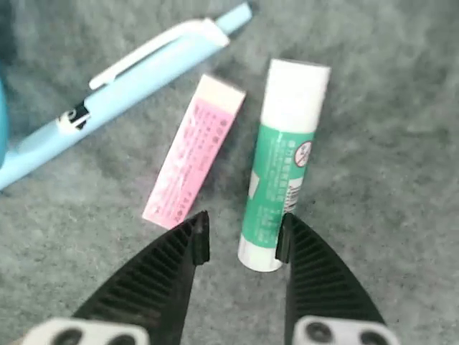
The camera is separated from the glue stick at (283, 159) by 115 mm.
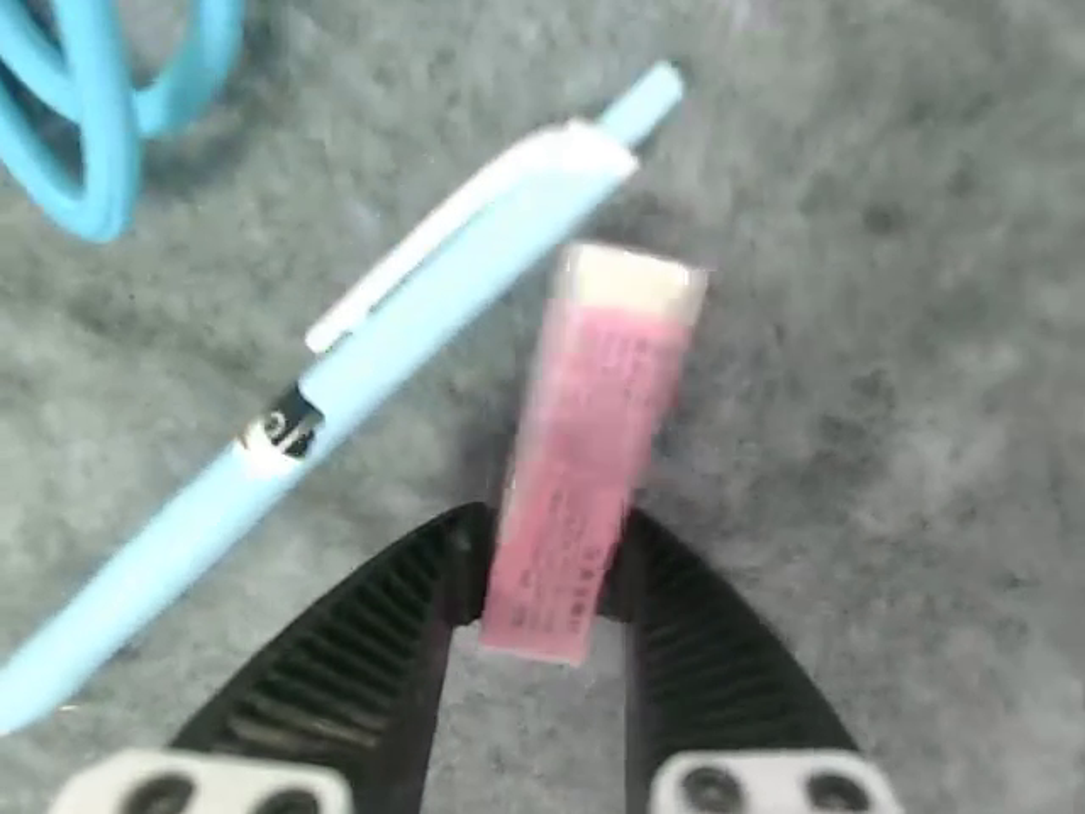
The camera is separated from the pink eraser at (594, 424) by 102 mm.
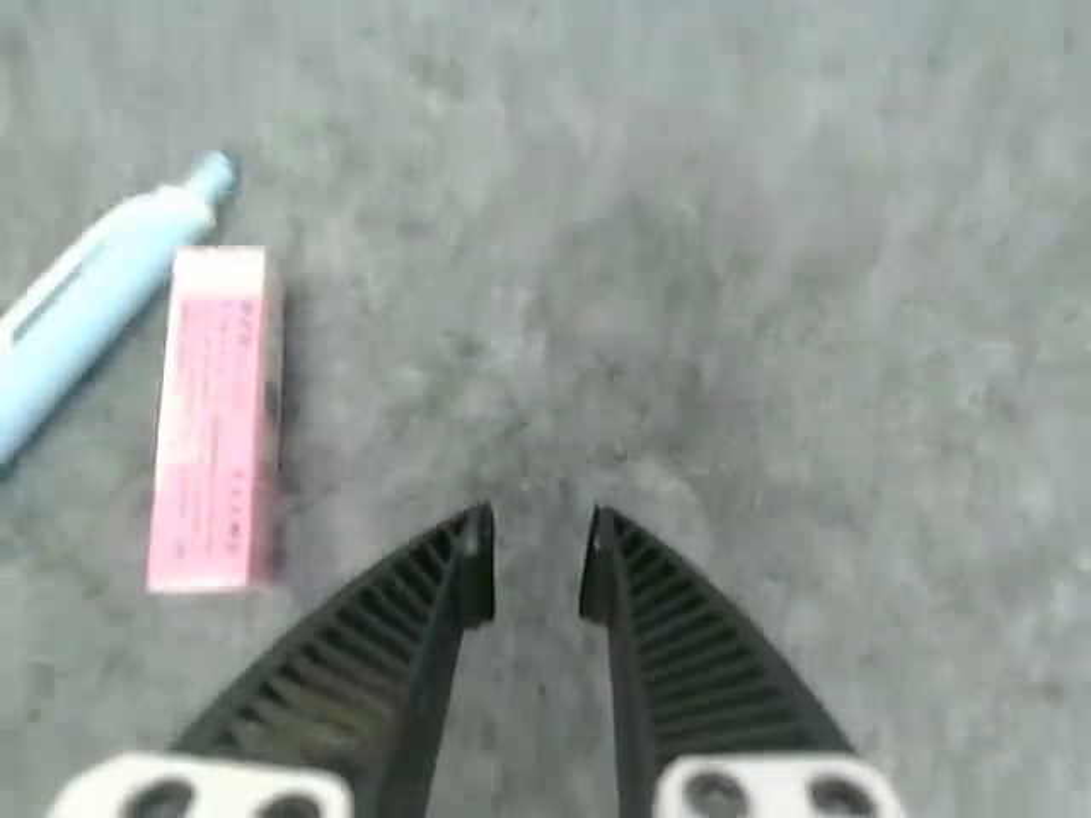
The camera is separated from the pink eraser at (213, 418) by 129 mm.
